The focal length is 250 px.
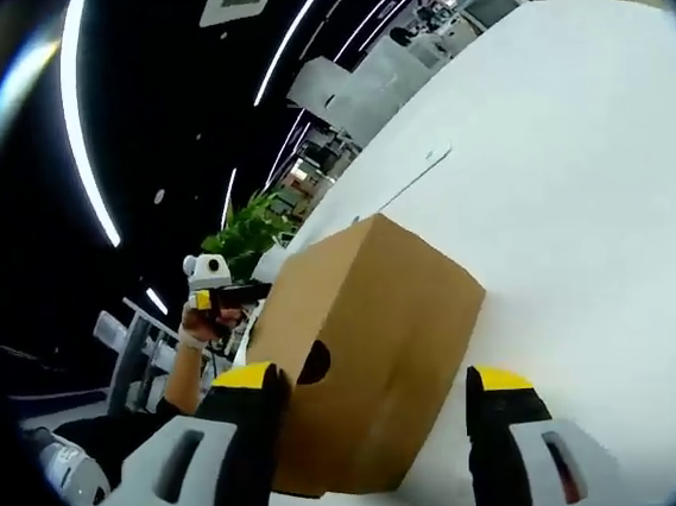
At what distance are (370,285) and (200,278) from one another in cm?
38.7

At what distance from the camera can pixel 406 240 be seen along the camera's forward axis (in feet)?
0.368

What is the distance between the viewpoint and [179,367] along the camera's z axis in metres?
0.392

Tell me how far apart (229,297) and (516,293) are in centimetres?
41.4

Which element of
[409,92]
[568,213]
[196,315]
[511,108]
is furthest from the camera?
[409,92]

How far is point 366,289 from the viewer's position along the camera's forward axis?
4.13 inches

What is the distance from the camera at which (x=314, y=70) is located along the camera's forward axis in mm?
4114

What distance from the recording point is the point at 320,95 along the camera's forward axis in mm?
4415

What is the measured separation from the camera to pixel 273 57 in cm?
314.5

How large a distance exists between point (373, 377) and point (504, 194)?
0.541ft

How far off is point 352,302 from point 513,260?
10.7 cm

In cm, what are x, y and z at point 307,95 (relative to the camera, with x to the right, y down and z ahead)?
(-70.3, -324.0, 441.5)

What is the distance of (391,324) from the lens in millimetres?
107

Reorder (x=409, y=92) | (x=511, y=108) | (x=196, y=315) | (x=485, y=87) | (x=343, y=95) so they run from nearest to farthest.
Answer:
(x=511, y=108) → (x=485, y=87) → (x=196, y=315) → (x=409, y=92) → (x=343, y=95)

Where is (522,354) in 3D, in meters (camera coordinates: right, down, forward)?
(0.093, 0.052, 0.094)

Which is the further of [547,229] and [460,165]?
[460,165]

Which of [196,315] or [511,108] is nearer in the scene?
[511,108]

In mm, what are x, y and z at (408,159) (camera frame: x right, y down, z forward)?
(122, -166, 411)

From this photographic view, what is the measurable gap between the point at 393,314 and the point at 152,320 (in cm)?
243.9

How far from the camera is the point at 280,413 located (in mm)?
87

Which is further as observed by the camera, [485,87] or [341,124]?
[341,124]

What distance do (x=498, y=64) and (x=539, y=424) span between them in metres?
0.471

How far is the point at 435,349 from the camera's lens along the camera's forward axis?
0.374 ft
